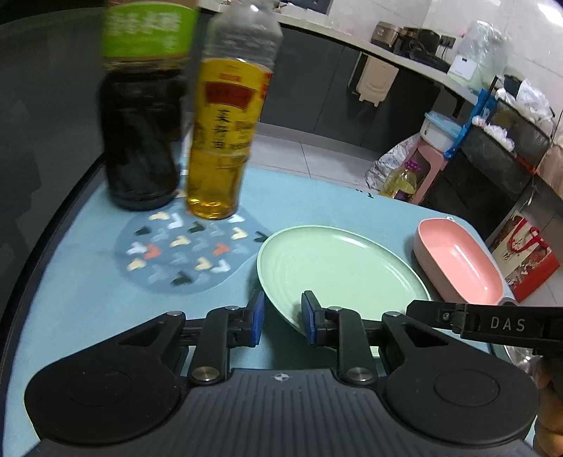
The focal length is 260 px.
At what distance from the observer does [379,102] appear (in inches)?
53.78

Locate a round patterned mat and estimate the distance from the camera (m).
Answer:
[183, 259], 0.202 m

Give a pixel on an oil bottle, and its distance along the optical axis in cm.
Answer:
(221, 140), 18.6 cm

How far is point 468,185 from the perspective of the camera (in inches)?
33.57

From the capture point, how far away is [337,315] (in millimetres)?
106

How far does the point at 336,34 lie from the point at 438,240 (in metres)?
1.32

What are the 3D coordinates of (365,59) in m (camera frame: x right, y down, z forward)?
(0.453, -0.948, 1.133)

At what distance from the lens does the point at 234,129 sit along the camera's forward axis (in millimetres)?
182

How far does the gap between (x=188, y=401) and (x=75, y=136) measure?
44.5cm

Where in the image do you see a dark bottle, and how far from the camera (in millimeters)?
(140, 140), 178 millimeters

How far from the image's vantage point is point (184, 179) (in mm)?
268

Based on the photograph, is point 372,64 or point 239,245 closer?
point 239,245

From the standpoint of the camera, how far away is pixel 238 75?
0.15m

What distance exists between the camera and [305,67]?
4.045 ft

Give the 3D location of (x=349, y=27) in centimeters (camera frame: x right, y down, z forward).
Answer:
(50.2, -151.8, 142.7)

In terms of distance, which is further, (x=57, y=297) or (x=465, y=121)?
(x=465, y=121)

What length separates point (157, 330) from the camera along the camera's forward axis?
0.277 feet

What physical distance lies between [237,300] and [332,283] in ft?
0.24

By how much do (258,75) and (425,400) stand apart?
19.3cm

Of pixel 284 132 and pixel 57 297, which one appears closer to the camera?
pixel 57 297
